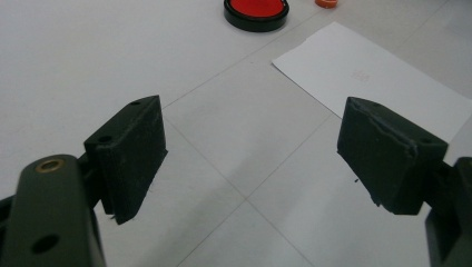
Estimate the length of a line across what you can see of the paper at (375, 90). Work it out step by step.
Actual size ≈ 14.6 cm
Endpoints: (300, 46), (452, 136)
Apparent size = √((452 − 300)² + (136 − 46)²) = 177 px
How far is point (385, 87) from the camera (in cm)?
21.3
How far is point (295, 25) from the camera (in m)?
0.257
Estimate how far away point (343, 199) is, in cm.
15.3
